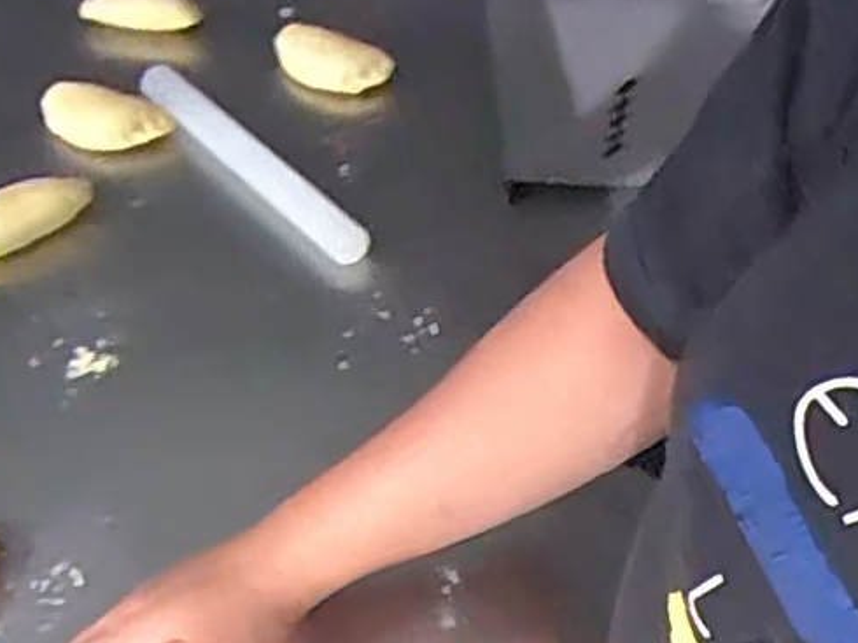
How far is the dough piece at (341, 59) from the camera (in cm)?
72.6
